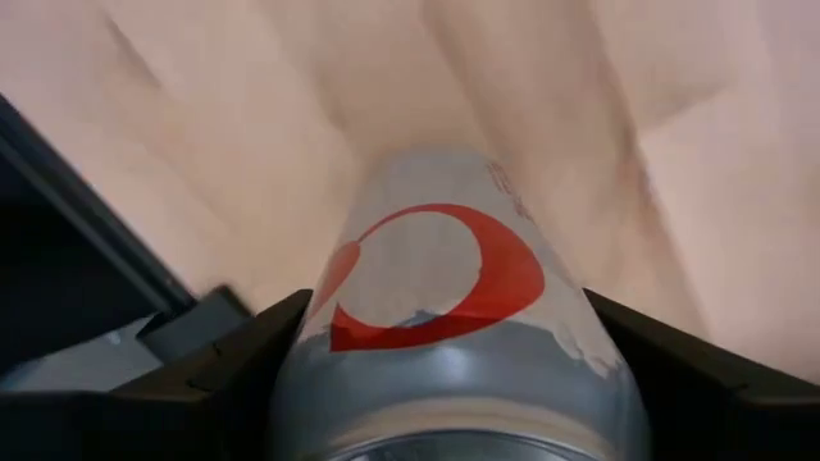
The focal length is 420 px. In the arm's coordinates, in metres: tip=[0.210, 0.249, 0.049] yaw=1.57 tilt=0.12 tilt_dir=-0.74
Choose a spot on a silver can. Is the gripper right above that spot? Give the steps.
Silver can: pixel (449, 346)
Going straight down, the gripper lands at: (446, 215)
Gap right in the picture ≈ -0.001 m
Gap up in the picture ≈ 0.025 m (as if seen from straight overhead; perspective puts the point's pixel below the landing spot)
Picture right, in the arm's axes = (cos(yaw), sin(yaw)) = (cos(1.57), sin(1.57)) = (0.001, 1.000)
Picture up, in the arm's axes = (-sin(yaw), cos(yaw)) = (-1.000, 0.001)
Move = gap right · picture right + gap up · picture up = -0.001 · (0.001, 1.000) + 0.025 · (-1.000, 0.001) = (-0.025, -0.001) m
Target = tip + move = (0.210, 0.249) + (-0.025, -0.001) = (0.185, 0.248) m
Distance to move = √((-0.025)² + (-0.001)²) = 0.025 m
Lined up (within 0.02 m)? 0.025 ≥ 0.02, so no
